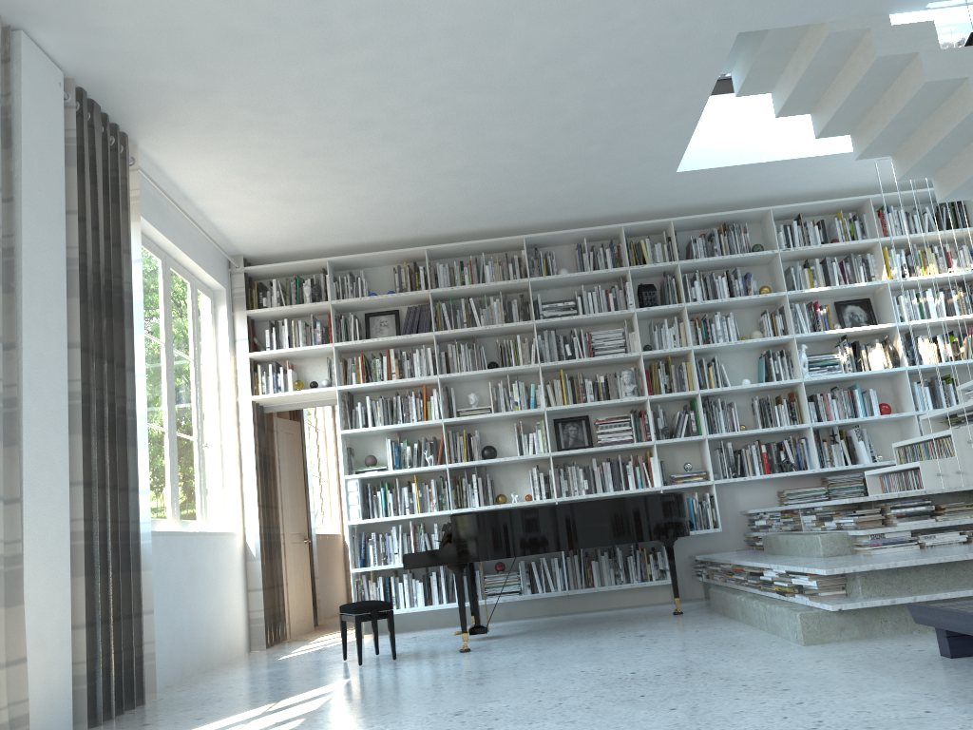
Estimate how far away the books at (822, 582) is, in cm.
425.6
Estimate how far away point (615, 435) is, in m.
6.988
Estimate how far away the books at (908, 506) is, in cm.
480.7
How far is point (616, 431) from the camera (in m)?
6.988
